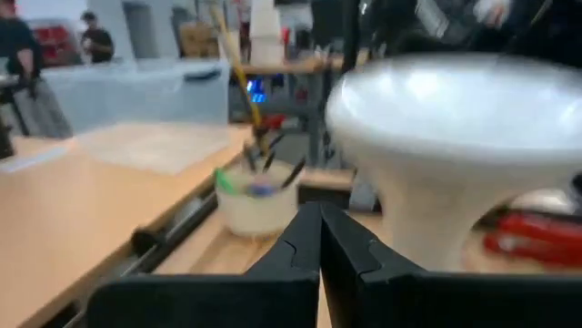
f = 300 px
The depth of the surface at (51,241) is 543 mm.
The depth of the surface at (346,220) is 88 mm.
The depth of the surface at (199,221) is 601 mm.
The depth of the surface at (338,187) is 690 mm.
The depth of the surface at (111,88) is 683 mm.
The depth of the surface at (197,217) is 601 mm.
